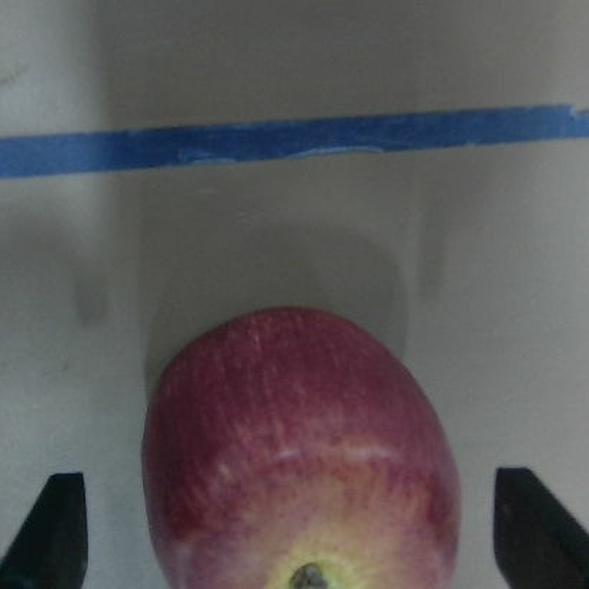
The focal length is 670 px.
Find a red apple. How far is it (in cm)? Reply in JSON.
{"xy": [302, 472], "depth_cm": 13.3}
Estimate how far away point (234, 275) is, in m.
0.183
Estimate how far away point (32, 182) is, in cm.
16.3
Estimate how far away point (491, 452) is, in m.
0.224
